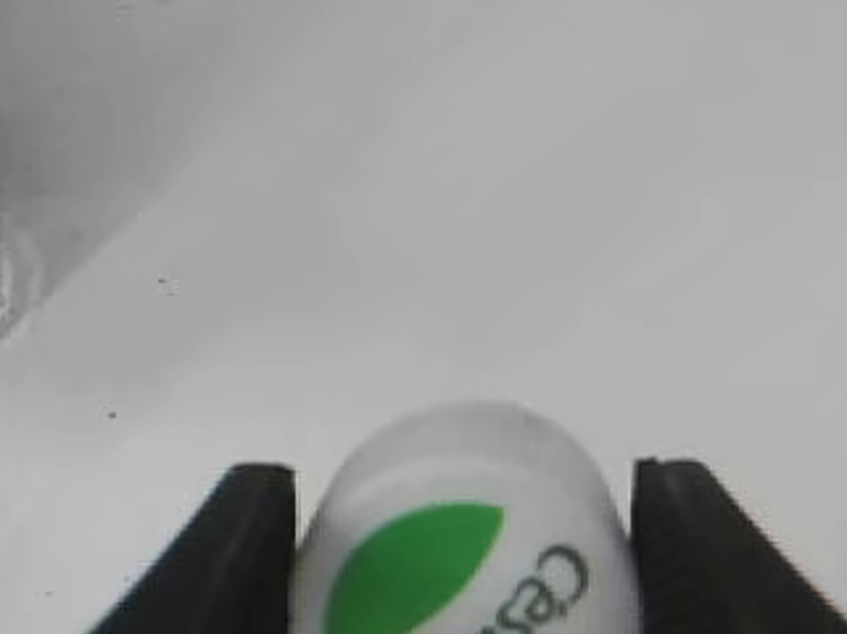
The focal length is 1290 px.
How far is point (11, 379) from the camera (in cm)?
33.0
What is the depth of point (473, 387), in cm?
34.7
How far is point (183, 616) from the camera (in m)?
0.089
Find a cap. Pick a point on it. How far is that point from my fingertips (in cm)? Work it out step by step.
Where the fingertips would meet: pixel (469, 562), depth ≈ 12.1 cm
Cap: pixel (460, 627), depth ≈ 10.8 cm
Ahead = object depth - fingertip depth = 10.8 - 12.1 = -1.3 cm
Right of the fingertips ≈ -0.1 cm
Down from the fingertips ≈ 0.3 cm
Total distance = √(ahead² + right² + down²) = √((-1.3)² + (-0.1)² + 0.3²) = 1.3 cm
